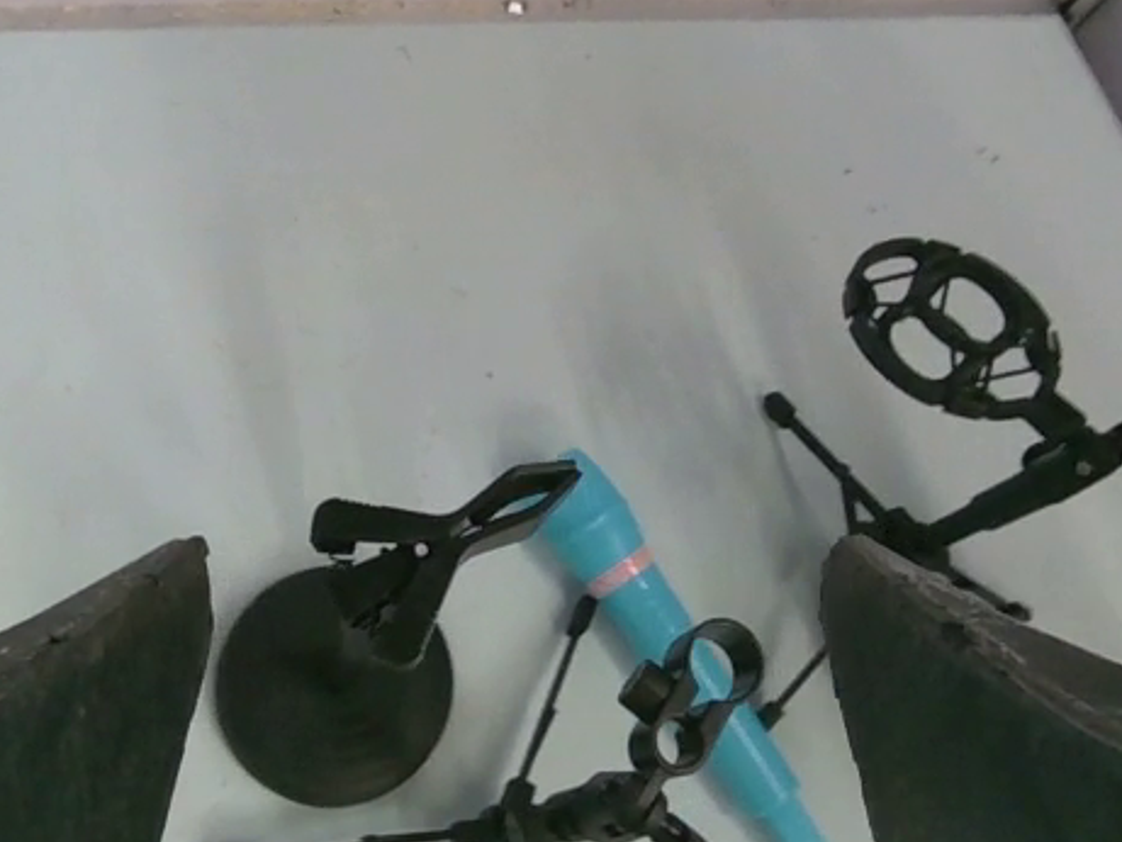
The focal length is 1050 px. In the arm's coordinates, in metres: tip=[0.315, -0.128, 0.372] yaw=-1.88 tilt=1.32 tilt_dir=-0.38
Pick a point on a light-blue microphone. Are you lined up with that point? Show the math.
Light-blue microphone: pixel (585, 529)
Where the gripper would land if lowered straight down: (299, 805)
Gap right in the image: about 0.126 m
Gap up in the image: about 0.132 m
Image right, in the arm's axes = (cos(yaw), sin(yaw)) = (cos(-1.88), sin(-1.88)) = (-0.304, -0.953)
Image up, in the arm's axes = (-sin(yaw), cos(yaw)) = (0.953, -0.304)
Move = gap right * image right + gap up * image up = 0.126 * (-0.304, -0.953) + 0.132 * (0.953, -0.304) = (0.087, -0.160) m
Target = tip + move = (0.315, -0.128) + (0.087, -0.160) = (0.402, -0.288) m
Length of the move = sqrt(0.087^2 + (-0.160)^2) = 0.182 m
Lined up (within 0.02 m)? 0.182 >= 0.02, so no
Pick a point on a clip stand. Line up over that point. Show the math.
Clip stand: pixel (334, 670)
Where the gripper would land if lowered straight down: (299, 805)
Gap right in the image: about 0.010 m
Gap up in the image: about 0.058 m
Image right, in the arm's axes = (cos(yaw), sin(yaw)) = (cos(-1.88), sin(-1.88)) = (-0.304, -0.953)
Image up, in the arm's axes = (-sin(yaw), cos(yaw)) = (0.953, -0.304)
Move = gap right * image right + gap up * image up = 0.010 * (-0.304, -0.953) + 0.058 * (0.953, -0.304) = (0.052, -0.027) m
Target = tip + move = (0.315, -0.128) + (0.052, -0.027) = (0.367, -0.155) m
Length of the move = sqrt(0.052^2 + (-0.027)^2) = 0.059 m
Lined up before the move (within 0.02 m)? 0.059 >= 0.02, so no
